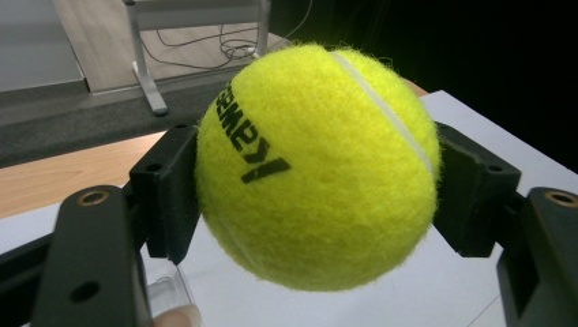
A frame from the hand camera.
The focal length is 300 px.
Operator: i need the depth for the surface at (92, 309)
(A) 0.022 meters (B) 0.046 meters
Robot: B
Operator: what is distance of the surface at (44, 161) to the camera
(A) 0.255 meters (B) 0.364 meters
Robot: B
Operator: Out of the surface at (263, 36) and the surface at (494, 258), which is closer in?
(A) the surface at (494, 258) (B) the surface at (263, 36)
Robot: A
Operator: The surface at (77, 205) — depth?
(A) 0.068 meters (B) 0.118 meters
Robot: A
